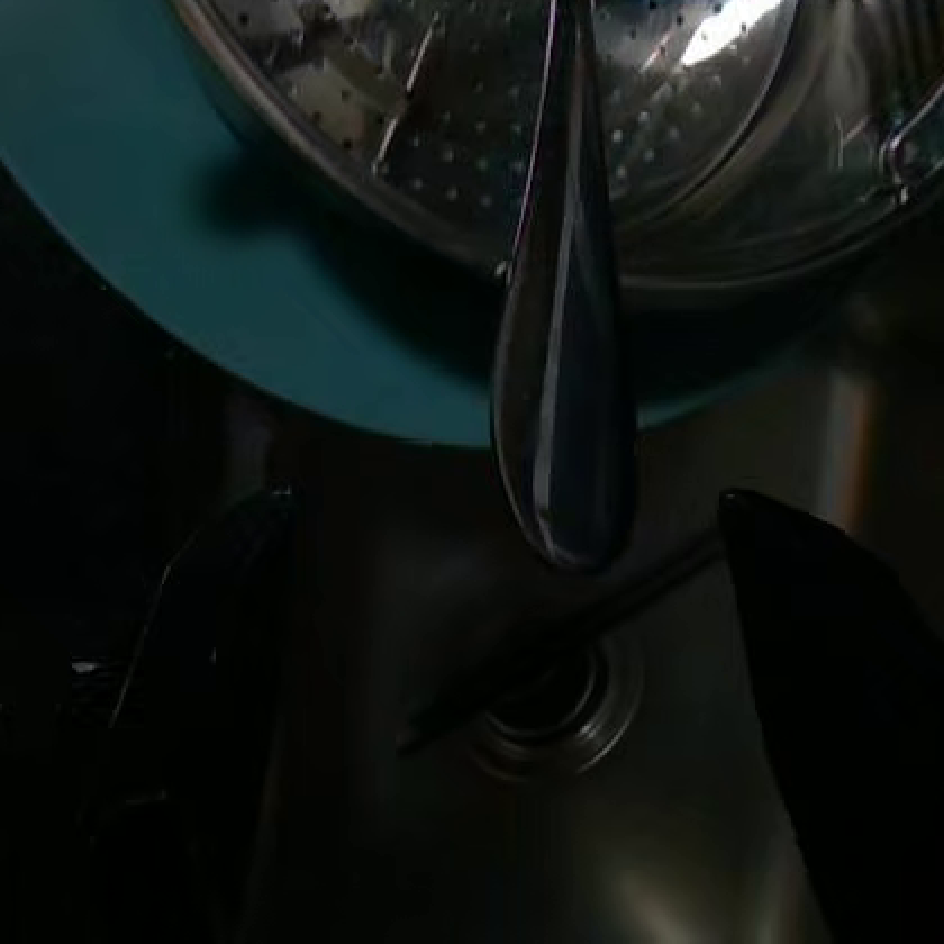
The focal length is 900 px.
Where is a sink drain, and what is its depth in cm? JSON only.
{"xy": [563, 720], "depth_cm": 43.2}
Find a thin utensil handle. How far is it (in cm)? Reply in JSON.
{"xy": [563, 416], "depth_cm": 10.9}
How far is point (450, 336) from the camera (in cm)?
17.0
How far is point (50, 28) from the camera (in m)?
0.147
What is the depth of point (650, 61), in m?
0.186
